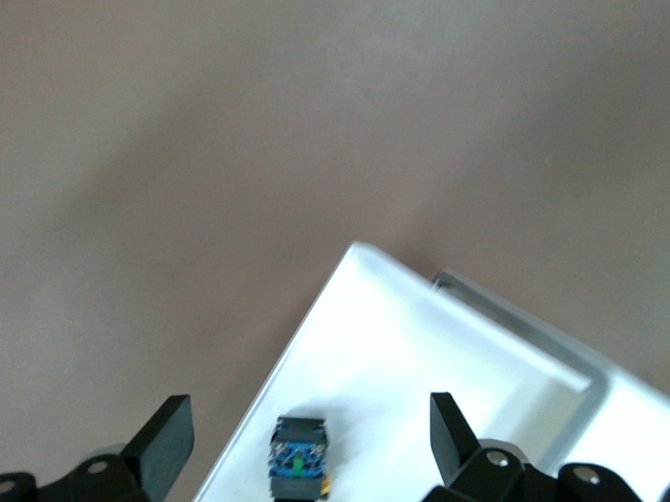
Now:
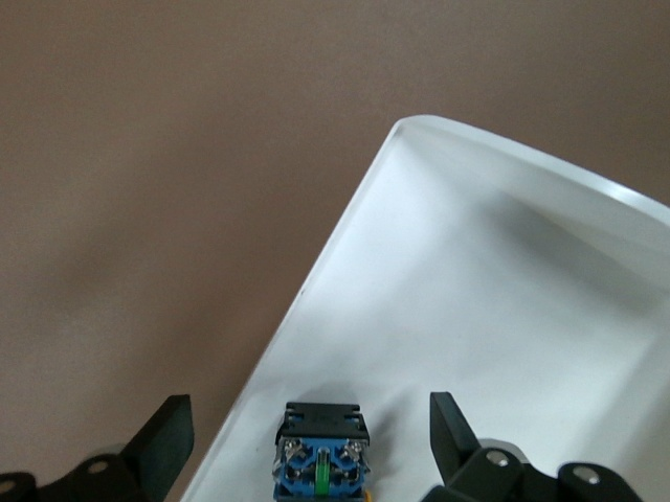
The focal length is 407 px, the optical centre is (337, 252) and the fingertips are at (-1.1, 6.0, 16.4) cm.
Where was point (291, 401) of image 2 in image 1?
[281, 415]
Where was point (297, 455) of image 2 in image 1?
[283, 452]
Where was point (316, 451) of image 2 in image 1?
[294, 450]
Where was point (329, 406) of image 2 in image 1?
[305, 420]
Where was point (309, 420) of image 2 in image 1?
[291, 430]
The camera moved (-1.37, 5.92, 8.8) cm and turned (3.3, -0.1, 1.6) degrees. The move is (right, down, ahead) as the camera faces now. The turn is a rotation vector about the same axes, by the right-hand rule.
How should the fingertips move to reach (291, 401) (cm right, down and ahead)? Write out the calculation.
Match in image 1: (281, 415)
Lens distortion: small
With the camera's turn undone = (281, 415) rotated by (-3.3, 0.1, -1.6) degrees = (285, 444)
Parallax in y = 444 − 401 = 43 px
Pixels from centre = 444 − 252 = 192 px
Depth = (focal length × move down − pixels from centre × move ahead) ÷ parallax = (407 × 5.92 − 192 × 8.8) ÷ 43 = (2409.44 − 1689.6) ÷ 43 = 719.84 ÷ 43 = 16.7 cm
Right of the camera = (x − centre x) × depth ÷ focal length = (291 − 337) × 16.7 ÷ 407 = -1.9 cm
Down from the camera = (y − centre y) × depth ÷ focal length = (401 − 252) × 16.7 ÷ 407 = 6.1 cm
Offset = (right, down, depth) − fingertips = (-1.9, 6.1, 16.7) − (-1.1, 6.0, 16.4) = (-0.8, 0.1, 0.3) cm
Is that point where the fingertips would close? yes
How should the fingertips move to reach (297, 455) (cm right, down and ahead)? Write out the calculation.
Match in image 1: (283, 452)
Lens distortion: small, but there's too little parallax to triangulate reliably
Estimated depth ≈ 14.7 cm
Right of the camera = (x − centre x) × depth ÷ focal length = (297 − 337) × 14.7 ÷ 407 = -1.4 cm
Down from the camera = (y − centre y) × depth ÷ focal length = (455 − 252) × 14.7 ÷ 407 = 7.3 cm
Offset = (right, down, depth) − fingertips = (-1.4, 7.3, 14.7) − (-1.1, 6.0, 16.4) = (-0.3, 1.3, -1.7) cm
Is that point where the fingertips would close? maybe
